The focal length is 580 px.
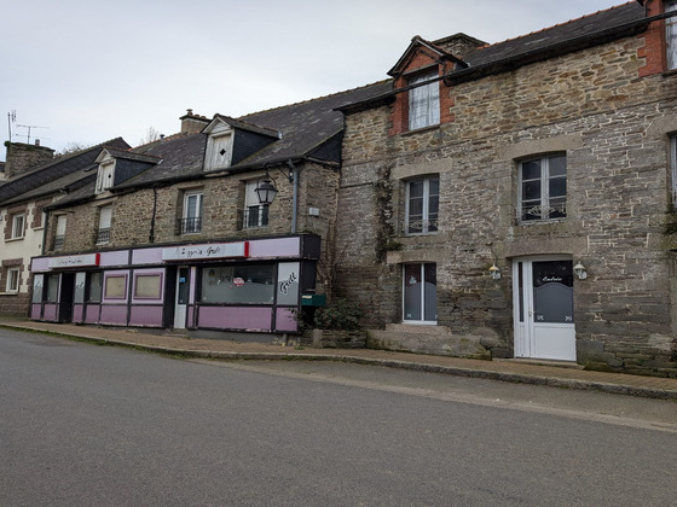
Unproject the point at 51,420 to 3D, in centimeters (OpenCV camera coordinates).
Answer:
(-275, 161, 579)

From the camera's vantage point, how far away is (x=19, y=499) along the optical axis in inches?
148

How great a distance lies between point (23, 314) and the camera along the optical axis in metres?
24.4

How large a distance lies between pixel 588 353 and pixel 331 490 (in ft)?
25.1

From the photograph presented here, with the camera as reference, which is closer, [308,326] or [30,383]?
[30,383]

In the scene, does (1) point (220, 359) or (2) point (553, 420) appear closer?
(2) point (553, 420)

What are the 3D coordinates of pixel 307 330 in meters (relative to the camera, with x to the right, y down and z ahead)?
(-0.71, 1.80, 13.64)

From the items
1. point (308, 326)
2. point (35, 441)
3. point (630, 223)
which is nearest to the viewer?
point (35, 441)

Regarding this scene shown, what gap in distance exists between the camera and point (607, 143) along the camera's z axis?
1020 cm

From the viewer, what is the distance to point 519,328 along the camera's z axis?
11.2m

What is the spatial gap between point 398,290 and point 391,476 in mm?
9076

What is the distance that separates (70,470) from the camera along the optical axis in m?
4.28

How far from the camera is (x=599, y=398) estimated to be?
7.80 metres

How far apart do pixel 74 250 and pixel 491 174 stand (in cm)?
1587

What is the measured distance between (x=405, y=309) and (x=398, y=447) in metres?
8.25

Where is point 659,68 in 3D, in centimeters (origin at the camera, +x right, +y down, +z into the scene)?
(561, -325, 971)

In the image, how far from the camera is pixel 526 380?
8982 millimetres

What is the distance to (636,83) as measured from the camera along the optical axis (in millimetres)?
9974

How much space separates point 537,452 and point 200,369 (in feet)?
21.5

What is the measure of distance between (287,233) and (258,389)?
671 centimetres

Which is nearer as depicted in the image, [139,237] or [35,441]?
[35,441]

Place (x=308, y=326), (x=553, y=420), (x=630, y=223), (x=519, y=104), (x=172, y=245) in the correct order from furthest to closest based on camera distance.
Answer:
(x=172, y=245) > (x=308, y=326) > (x=519, y=104) > (x=630, y=223) > (x=553, y=420)

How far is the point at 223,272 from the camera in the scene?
1608 centimetres
